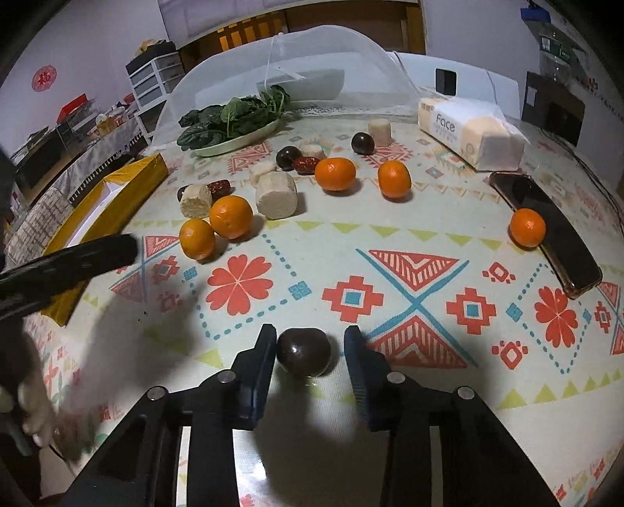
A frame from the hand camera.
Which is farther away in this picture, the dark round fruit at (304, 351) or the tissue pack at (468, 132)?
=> tissue pack
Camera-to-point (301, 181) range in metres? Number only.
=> 0.236
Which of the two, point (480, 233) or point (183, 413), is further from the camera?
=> point (480, 233)
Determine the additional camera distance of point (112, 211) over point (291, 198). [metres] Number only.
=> 0.056
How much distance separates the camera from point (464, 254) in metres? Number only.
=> 0.150
